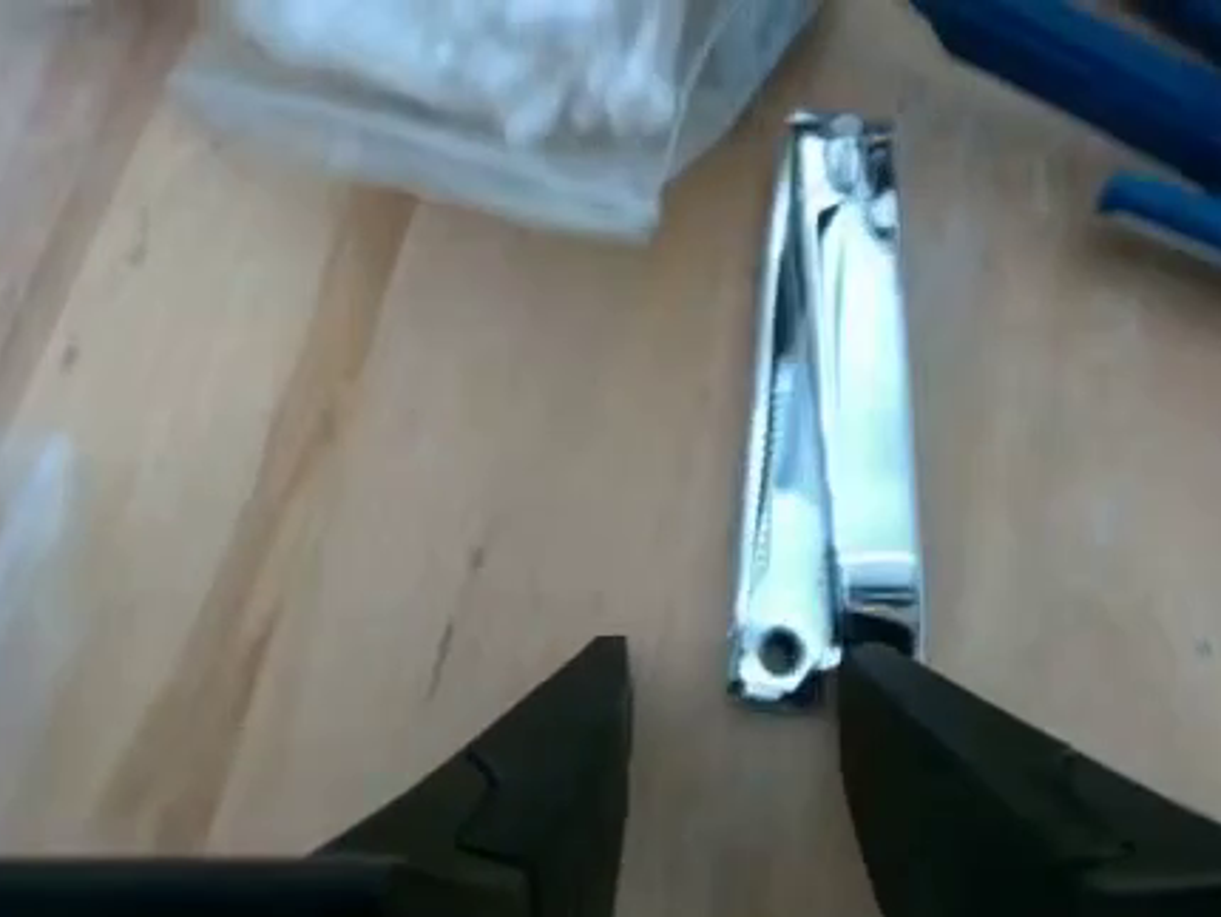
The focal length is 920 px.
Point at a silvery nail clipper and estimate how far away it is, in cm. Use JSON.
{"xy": [827, 529], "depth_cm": 11.3}
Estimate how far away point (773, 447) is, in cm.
11.7
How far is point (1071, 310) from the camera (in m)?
0.12
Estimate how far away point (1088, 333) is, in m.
0.12
